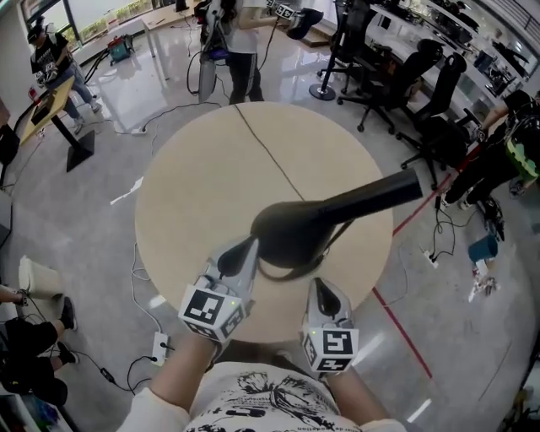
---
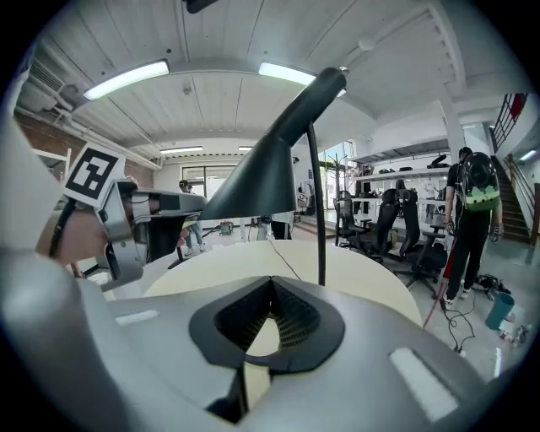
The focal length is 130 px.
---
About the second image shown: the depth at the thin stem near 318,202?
0.18 meters
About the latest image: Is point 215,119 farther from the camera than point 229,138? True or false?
false
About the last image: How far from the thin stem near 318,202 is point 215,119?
2.76 meters
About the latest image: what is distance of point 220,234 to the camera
3.34 meters
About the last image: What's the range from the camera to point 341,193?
1.79 meters
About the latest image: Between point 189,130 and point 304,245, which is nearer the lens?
point 304,245
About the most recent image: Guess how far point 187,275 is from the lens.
0.41 meters
